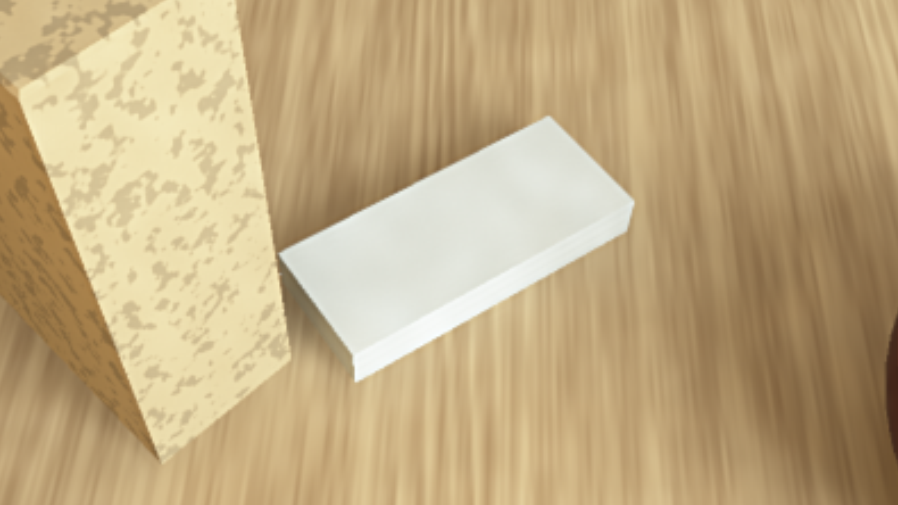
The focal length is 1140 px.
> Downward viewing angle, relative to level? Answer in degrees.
53 deg
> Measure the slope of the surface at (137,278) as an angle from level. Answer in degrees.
90 deg
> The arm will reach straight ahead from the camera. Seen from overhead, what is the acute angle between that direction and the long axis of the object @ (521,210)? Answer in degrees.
53 deg
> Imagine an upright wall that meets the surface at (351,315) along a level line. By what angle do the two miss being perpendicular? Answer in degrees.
0 deg
